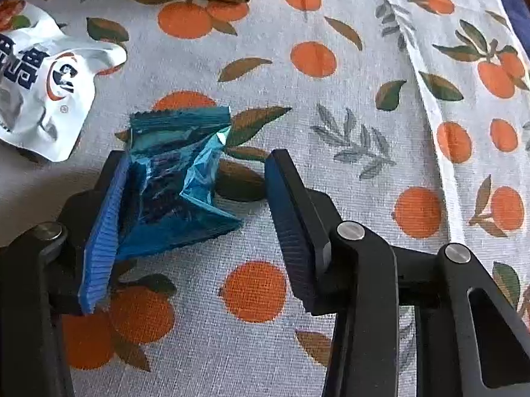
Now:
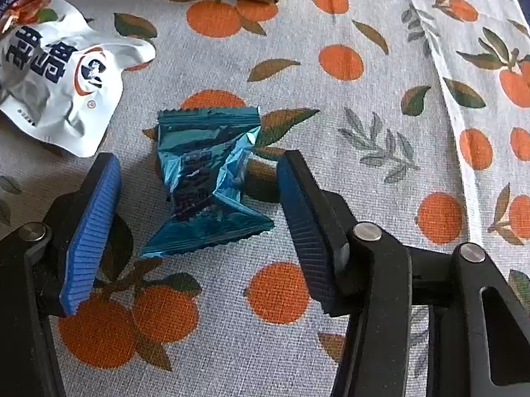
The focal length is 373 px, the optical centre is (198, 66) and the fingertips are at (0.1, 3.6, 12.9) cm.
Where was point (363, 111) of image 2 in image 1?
[336, 107]
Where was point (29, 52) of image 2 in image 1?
[3, 59]
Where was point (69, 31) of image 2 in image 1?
[41, 37]
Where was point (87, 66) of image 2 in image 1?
[58, 71]
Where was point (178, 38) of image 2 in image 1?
[149, 41]
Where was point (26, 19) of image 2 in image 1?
[0, 27]
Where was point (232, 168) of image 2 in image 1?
[200, 169]
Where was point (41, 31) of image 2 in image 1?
[14, 38]
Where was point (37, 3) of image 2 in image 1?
[10, 10]
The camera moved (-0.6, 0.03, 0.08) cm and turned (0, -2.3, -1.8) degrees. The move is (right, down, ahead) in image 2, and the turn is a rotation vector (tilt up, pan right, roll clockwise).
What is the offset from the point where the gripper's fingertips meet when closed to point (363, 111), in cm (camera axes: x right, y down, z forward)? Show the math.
Same point in image 1: (336, 107)
Lens distortion: too large to triangulate
Depth by eye ≈ 13.9 cm
Right of the camera ≈ 6.7 cm
Down from the camera ≈ 1.8 cm
From the fingertips = (right, down, depth) - fingertips = (6.7, 1.8, 13.9) - (0.1, 3.6, 12.9) = (6.6, -1.8, 1.0) cm
Between the fingers? no
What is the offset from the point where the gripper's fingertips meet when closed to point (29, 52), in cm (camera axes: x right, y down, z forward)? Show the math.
Same point in image 1: (3, 59)
Lens distortion: too large to triangulate
Depth by eye ≈ 13.8 cm
Right of the camera ≈ -6.7 cm
Down from the camera ≈ -0.5 cm
From the fingertips = (right, down, depth) - fingertips = (-6.7, -0.5, 13.8) - (0.1, 3.6, 12.9) = (-6.8, -4.1, 0.9) cm
Between the fingers? no
